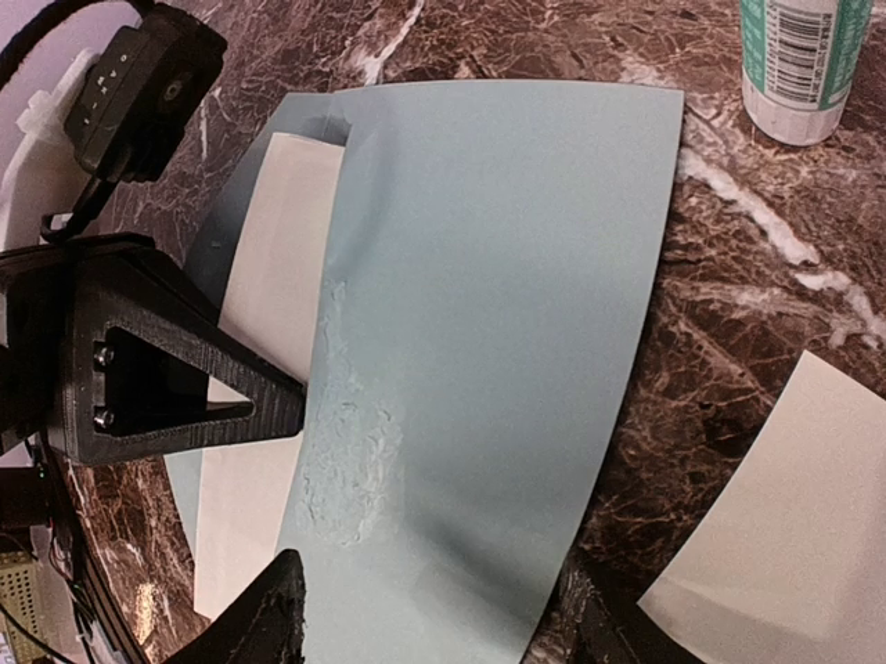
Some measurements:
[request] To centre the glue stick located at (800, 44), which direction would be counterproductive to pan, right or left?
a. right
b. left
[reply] b. left
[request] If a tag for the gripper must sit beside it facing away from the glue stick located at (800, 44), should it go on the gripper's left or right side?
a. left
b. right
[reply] a. left
